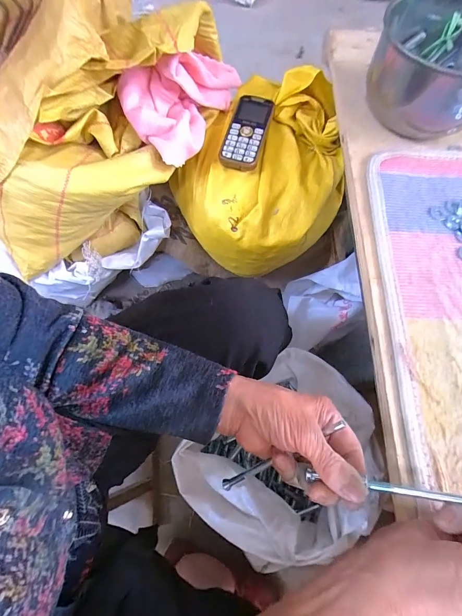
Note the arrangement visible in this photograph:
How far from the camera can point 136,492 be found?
645 millimetres

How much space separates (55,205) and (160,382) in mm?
312

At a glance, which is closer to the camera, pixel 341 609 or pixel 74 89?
pixel 341 609

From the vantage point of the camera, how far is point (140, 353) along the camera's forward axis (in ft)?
0.96

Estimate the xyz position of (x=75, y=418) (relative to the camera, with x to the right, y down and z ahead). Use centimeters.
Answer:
(-16.6, 11.8, 32.3)

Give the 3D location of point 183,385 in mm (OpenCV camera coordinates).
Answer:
(-43, 70, 274)

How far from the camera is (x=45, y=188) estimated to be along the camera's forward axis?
0.40 metres

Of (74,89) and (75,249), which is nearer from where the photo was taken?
(74,89)

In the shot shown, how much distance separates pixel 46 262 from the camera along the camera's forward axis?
1.693 ft

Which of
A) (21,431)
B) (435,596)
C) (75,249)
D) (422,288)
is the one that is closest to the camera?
(435,596)

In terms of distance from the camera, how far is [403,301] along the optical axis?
31.0 cm

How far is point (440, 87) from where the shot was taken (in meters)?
0.36

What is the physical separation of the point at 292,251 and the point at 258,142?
0.17 meters

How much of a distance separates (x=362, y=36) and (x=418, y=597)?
2.411ft

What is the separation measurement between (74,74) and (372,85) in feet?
1.30

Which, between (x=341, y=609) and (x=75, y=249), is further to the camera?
(x=75, y=249)

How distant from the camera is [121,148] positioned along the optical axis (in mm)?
441

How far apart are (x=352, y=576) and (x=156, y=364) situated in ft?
0.70

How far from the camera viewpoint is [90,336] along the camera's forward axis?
0.979ft

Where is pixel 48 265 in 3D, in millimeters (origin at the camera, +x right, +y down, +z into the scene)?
(-314, -74, 520)

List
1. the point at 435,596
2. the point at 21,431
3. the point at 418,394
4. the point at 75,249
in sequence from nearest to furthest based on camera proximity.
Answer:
the point at 435,596 → the point at 21,431 → the point at 418,394 → the point at 75,249

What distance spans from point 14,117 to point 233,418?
424mm

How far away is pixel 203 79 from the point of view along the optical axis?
44.6 cm
